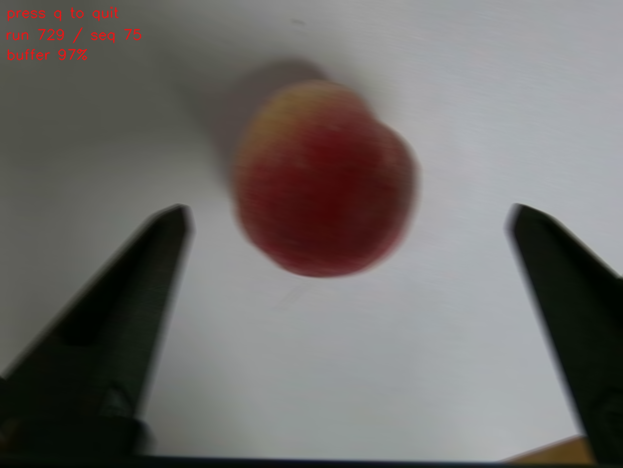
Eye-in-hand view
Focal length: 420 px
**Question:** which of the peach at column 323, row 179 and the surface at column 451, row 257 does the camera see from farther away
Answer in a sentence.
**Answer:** Seen from the camera, of the peach at column 323, row 179 and the surface at column 451, row 257 the further one is the surface at column 451, row 257.

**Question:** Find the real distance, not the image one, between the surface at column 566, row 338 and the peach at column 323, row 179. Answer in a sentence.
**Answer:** The Euclidean distance from the surface at column 566, row 338 to the peach at column 323, row 179 measures 7.6 centimeters.

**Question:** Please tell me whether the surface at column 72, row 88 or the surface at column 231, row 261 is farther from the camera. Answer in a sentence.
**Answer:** Checking the surface at column 72, row 88 against the surface at column 231, row 261, the farther from the camera turns out to be the surface at column 231, row 261.

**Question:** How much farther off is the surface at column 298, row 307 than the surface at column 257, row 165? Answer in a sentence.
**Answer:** How much farther the surface at column 298, row 307 is than the surface at column 257, row 165 from the camera: 9.1 centimeters.

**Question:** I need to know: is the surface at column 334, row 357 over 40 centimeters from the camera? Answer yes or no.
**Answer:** no

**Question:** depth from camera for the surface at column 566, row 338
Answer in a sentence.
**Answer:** The surface at column 566, row 338 sits 9.0 centimeters from the camera.

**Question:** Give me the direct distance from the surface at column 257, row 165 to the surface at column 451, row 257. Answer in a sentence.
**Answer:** The distance separating the surface at column 257, row 165 and the surface at column 451, row 257 is roughly 13.4 centimeters.

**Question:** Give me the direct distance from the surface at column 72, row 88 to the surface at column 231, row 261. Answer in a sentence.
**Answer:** The surface at column 72, row 88 and the surface at column 231, row 261 sit about 10.6 centimeters from each other.

